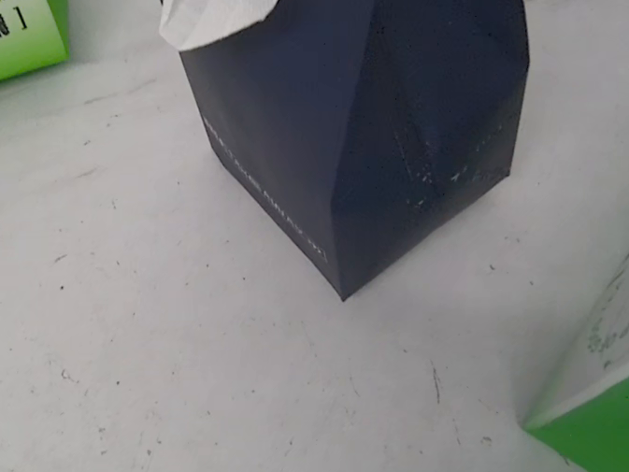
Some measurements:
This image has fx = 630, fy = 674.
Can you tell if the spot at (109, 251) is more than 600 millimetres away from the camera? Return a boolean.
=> False
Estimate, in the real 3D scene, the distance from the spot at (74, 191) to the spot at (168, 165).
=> Approx. 54 millimetres
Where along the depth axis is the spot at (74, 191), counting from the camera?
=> Approx. 333 millimetres
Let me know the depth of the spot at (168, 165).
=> Approx. 337 millimetres
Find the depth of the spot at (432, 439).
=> Approx. 258 millimetres
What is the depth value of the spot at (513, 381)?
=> Approx. 269 millimetres
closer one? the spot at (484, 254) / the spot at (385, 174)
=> The spot at (385, 174)
